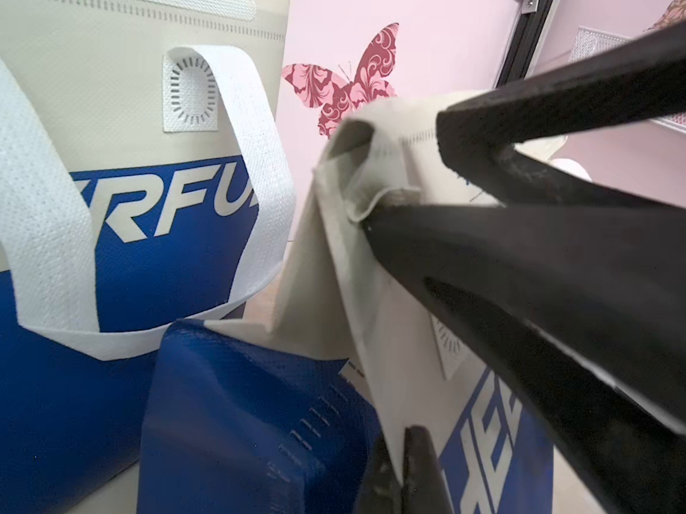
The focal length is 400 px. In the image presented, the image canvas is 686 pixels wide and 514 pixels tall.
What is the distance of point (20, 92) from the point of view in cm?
12.0

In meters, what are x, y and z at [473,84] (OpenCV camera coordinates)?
(0.216, -0.267, 0.623)

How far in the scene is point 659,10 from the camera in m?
0.451

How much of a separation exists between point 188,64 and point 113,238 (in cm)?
7.4

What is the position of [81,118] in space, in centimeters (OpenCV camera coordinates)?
(-9.0, -4.6, 15.2)

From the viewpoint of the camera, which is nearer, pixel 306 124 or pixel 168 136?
pixel 168 136

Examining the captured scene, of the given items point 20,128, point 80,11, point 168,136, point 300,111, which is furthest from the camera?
point 300,111

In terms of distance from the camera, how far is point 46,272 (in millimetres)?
123

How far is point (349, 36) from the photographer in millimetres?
505

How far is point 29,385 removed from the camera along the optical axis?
187 millimetres

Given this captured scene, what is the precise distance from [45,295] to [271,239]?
0.273 feet

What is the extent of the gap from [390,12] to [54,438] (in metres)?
0.523

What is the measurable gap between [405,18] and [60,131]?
492mm

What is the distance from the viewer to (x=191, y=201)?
0.647 ft

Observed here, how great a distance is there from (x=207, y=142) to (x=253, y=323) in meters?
0.107

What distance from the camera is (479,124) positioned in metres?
0.082

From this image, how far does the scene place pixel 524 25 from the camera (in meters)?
0.595

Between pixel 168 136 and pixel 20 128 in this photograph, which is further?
pixel 168 136

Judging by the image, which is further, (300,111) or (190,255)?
(300,111)

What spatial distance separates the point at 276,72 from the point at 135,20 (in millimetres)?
67

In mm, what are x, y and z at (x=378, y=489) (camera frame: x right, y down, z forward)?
(7, 40, 76)

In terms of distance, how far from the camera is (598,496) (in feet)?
0.207

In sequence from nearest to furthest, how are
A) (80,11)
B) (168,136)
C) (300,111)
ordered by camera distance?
1. (80,11)
2. (168,136)
3. (300,111)
